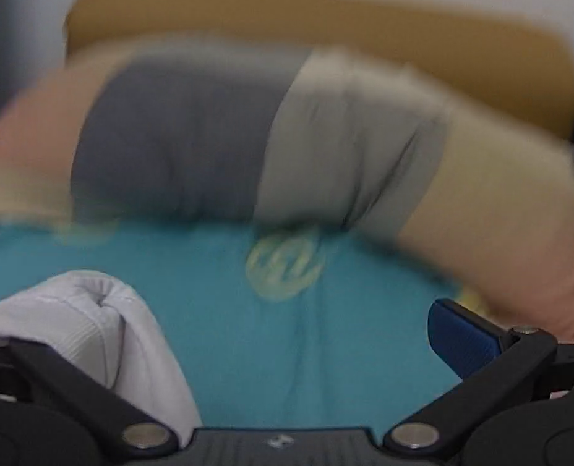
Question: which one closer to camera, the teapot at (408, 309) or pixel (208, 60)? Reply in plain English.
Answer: I don't see the teapot anywhere in the frame.

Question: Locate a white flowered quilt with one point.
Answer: I'd need a view that shows the white flowered quilt, and this one doesn't.

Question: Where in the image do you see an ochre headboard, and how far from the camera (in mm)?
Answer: (325, 9), 589 mm

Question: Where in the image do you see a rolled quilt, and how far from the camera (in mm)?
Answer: (213, 133), 366 mm

